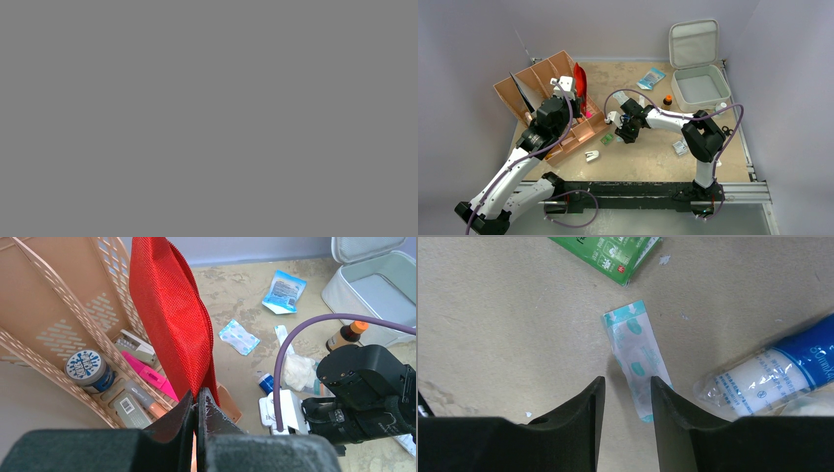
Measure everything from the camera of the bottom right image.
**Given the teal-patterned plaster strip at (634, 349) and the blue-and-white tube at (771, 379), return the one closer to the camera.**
The blue-and-white tube, by the look of it.

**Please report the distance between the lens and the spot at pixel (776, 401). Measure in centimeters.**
Roughly 12 cm.

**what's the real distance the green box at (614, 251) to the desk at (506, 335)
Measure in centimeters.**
They're about 10 cm apart.

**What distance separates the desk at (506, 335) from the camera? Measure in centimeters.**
Approximately 16 cm.

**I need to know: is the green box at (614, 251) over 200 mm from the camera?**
No.

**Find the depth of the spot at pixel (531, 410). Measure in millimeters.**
Close to 184 mm.

